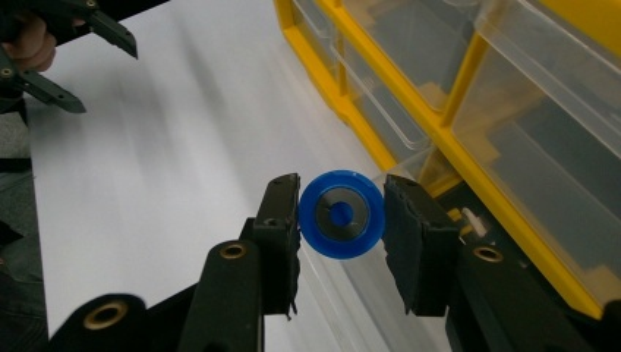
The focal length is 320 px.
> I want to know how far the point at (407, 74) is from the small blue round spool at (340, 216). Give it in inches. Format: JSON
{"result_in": 5.0}
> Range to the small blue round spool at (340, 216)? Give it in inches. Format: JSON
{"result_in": 3.5}
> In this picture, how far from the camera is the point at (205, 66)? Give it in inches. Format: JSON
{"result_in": 15.5}
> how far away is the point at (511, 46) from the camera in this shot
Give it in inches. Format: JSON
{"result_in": 4.2}
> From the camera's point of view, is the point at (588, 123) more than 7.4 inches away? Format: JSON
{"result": false}
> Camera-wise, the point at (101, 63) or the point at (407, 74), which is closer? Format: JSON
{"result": "point at (407, 74)"}
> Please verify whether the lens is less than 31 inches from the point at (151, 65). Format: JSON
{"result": true}
